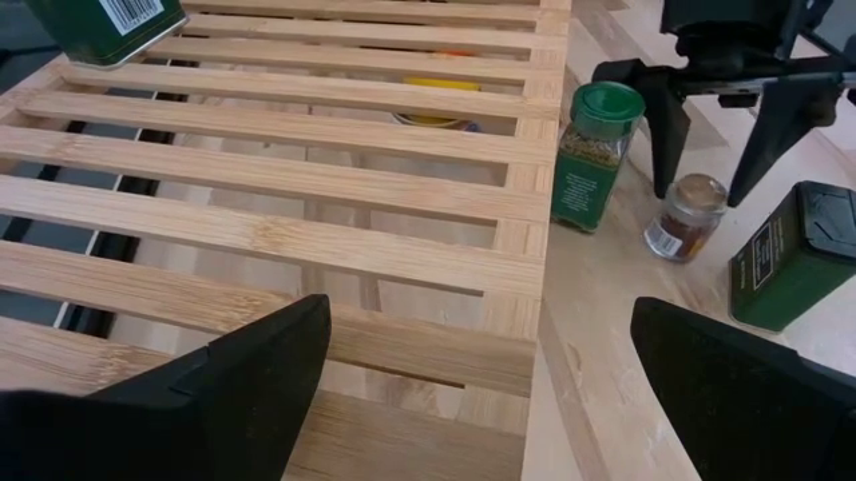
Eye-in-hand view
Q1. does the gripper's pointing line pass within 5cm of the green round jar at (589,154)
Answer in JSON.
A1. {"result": false}

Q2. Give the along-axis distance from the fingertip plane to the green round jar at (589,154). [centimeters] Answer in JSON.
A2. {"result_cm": 19.5}

